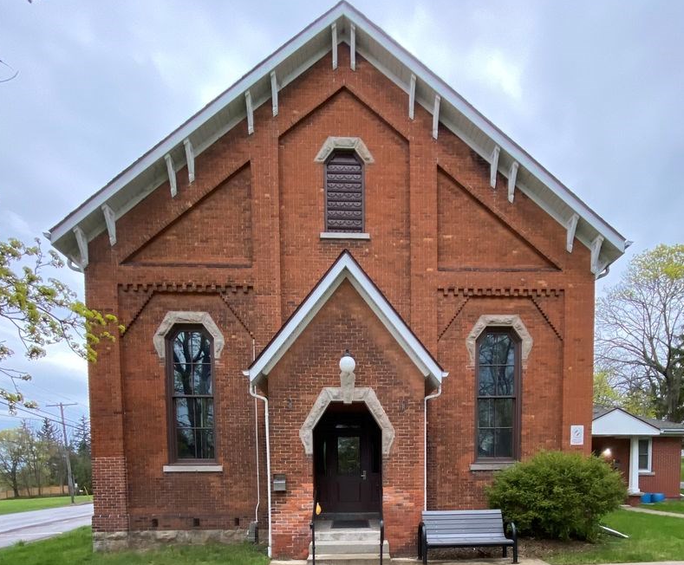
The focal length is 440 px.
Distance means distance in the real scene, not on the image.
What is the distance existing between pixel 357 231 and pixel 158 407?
598 cm

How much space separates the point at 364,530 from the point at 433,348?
4005mm

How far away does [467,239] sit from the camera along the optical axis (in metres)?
10.3

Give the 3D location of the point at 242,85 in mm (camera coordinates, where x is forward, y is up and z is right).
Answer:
(9777, 4299, -2146)

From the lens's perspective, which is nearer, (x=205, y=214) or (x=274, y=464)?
(x=274, y=464)

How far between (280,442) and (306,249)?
433 centimetres

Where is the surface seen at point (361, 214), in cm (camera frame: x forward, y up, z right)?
(1035, 161, 48)

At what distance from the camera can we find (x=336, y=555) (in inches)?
293

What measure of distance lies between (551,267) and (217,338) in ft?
26.2

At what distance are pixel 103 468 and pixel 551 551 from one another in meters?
9.24

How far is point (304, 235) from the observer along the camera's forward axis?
1021cm

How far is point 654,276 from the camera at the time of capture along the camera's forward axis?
27.7 meters

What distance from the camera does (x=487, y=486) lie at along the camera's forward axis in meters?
9.18

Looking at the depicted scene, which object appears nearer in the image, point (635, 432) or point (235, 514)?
point (235, 514)

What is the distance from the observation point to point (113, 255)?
1000 cm

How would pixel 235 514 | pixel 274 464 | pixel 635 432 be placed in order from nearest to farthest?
1. pixel 274 464
2. pixel 235 514
3. pixel 635 432

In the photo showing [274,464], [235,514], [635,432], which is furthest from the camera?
[635,432]

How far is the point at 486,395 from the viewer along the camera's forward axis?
33.0 feet

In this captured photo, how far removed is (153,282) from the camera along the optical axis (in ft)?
32.7

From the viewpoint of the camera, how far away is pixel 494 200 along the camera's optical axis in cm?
1021

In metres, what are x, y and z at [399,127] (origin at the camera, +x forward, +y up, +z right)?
(10.35, 3.66, 1.38)

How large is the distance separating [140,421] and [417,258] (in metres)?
7.19
